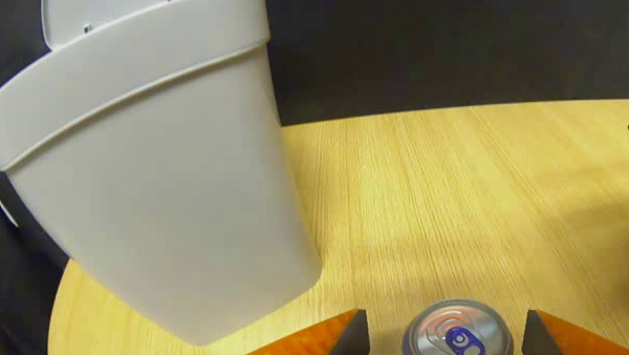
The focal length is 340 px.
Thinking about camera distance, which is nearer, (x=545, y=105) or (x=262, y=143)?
(x=262, y=143)

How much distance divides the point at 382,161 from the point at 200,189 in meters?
0.27

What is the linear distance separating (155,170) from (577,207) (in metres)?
0.39

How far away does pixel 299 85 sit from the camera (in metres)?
0.47

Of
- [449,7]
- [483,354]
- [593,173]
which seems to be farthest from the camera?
[449,7]

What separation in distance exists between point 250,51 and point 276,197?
0.380 ft

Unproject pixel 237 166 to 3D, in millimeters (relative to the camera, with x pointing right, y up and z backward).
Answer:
(-51, 8, -214)

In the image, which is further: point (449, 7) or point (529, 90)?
point (529, 90)

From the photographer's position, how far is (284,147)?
242 mm

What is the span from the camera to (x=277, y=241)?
0.26 meters

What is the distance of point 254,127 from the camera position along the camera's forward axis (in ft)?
0.68

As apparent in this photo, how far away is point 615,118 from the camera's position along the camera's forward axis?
0.38 meters

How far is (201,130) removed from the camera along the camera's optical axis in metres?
0.19

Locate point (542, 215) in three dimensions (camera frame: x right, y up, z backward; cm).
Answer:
(23.0, -4.7, -28.3)

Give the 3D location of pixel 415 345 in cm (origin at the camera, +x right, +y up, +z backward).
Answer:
(4.4, -9.8, -14.8)

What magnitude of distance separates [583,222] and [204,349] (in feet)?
1.34

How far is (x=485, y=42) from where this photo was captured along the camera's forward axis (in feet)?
1.31

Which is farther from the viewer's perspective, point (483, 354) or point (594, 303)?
point (594, 303)

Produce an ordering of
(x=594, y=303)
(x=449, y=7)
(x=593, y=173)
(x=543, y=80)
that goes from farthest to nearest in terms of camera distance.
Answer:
(x=543, y=80) → (x=449, y=7) → (x=593, y=173) → (x=594, y=303)

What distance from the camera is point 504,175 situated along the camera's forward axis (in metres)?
0.35

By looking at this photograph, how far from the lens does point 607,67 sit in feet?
1.24

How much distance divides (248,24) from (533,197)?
0.33 metres

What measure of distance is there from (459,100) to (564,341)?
0.46 m
